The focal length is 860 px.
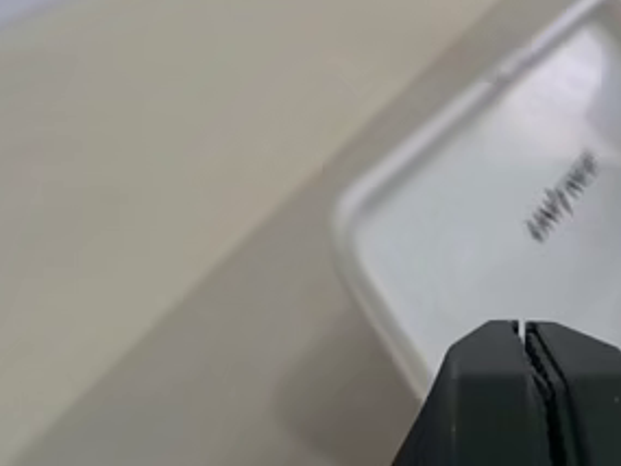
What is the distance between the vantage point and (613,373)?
0.072 m

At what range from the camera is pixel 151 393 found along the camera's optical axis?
300 mm

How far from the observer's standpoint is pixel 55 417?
299mm

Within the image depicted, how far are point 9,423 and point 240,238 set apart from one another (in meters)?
0.124

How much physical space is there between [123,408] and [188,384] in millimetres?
22

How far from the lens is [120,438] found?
28.2 centimetres

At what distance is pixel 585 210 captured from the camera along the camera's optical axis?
0.257 m

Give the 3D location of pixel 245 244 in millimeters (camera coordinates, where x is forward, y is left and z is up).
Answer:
(378, 27, -6)

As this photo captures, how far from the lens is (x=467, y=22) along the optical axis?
588 mm

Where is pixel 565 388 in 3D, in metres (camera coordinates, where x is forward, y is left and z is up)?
(0.071, -0.022, -0.013)

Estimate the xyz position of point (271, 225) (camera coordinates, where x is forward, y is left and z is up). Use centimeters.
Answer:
(38.7, 1.6, 0.3)

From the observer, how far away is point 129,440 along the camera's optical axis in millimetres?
279

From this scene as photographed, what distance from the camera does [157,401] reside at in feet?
0.967

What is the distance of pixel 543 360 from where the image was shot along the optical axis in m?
0.078
